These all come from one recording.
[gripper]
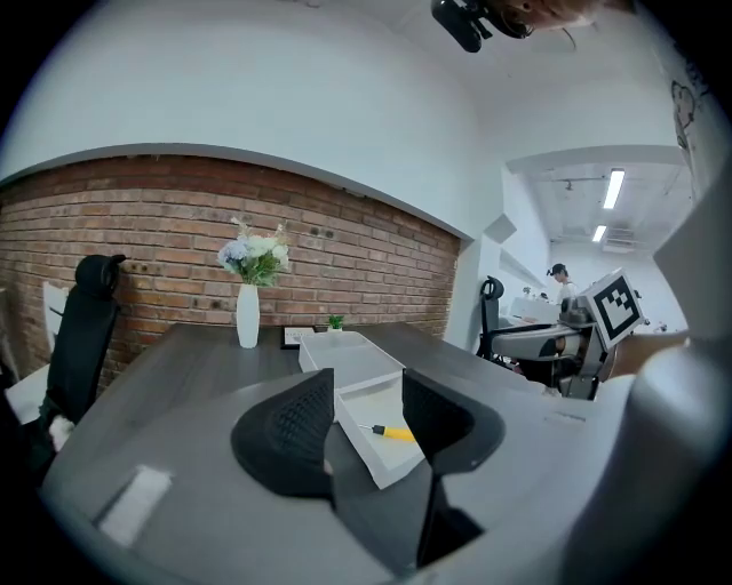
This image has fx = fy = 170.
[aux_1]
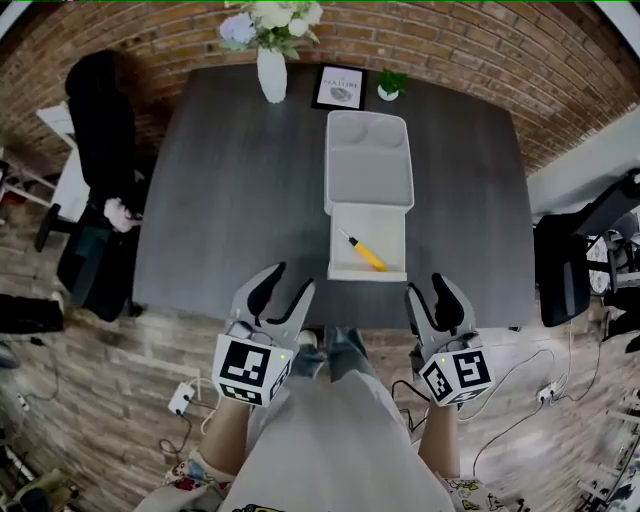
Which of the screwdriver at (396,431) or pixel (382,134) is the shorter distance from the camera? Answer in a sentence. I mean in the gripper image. Of the screwdriver at (396,431) and pixel (382,134), the lower depth value goes to the screwdriver at (396,431).
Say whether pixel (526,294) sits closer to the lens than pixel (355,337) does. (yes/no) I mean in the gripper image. No.
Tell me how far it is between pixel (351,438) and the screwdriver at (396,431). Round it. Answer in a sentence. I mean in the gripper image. A straight line from pixel (351,438) to the screwdriver at (396,431) would be 8 cm long.
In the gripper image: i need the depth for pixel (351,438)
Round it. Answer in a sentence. The photo places pixel (351,438) at a depth of 23 cm.
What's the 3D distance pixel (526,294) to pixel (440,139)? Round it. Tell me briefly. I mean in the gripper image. Straight-line distance, pixel (526,294) to pixel (440,139): 219 cm.
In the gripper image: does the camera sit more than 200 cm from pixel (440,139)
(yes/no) No.
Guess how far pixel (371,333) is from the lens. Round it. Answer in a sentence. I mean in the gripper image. The distance between the lens and pixel (371,333) is 82 cm.
